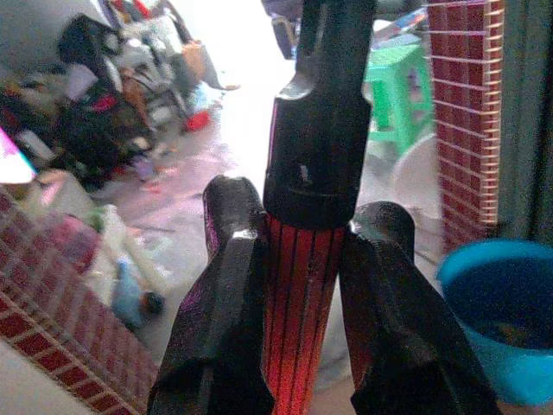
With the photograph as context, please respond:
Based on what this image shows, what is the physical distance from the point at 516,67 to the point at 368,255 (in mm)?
754

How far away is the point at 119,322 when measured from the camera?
79.0cm

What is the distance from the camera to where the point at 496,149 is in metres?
0.719

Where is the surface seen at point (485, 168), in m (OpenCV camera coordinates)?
(0.435, -0.081, 0.744)

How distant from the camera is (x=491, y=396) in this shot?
64 mm

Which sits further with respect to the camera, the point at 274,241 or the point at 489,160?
the point at 489,160

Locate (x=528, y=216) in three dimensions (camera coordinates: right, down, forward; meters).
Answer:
(0.591, 0.024, 0.834)

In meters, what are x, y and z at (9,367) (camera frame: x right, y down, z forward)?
(-0.444, 0.264, 0.575)

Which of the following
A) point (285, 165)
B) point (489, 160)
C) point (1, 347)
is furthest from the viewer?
point (489, 160)

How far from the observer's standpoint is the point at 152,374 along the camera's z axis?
81.7 centimetres

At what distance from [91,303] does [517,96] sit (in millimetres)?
939

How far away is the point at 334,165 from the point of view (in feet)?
0.243

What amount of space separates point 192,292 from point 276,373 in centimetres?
5.3

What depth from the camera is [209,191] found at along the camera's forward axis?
0.352ft

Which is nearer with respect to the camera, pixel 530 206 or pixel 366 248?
pixel 366 248

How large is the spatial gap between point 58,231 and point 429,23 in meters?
0.985

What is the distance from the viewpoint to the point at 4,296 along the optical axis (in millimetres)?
509

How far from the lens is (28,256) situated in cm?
59.7

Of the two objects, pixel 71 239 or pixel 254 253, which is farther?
pixel 71 239

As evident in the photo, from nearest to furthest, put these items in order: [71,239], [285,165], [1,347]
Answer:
[285,165] < [1,347] < [71,239]

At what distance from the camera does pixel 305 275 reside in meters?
0.089

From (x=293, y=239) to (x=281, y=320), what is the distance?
0.092 ft

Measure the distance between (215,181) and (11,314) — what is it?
0.588 m
